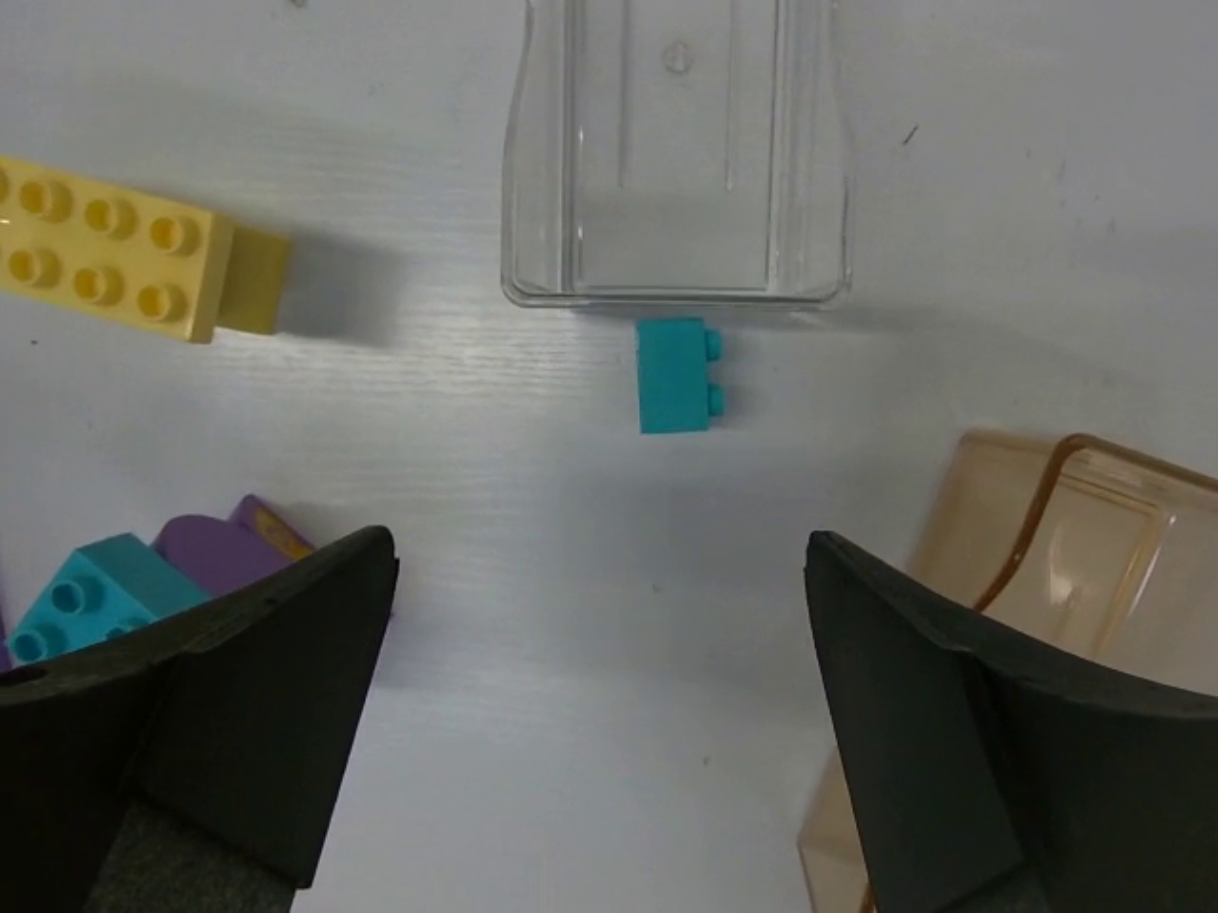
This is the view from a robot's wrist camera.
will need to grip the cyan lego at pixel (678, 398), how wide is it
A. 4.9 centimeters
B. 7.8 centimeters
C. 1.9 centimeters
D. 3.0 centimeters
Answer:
C
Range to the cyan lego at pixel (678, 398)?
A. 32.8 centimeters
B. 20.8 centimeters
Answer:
B
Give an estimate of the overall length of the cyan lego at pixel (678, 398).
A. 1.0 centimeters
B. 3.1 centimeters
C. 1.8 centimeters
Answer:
B
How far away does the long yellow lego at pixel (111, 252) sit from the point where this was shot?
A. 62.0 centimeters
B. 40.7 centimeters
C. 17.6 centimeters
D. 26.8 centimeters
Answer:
C
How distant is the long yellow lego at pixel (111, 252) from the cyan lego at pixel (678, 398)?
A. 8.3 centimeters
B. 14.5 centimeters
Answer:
B
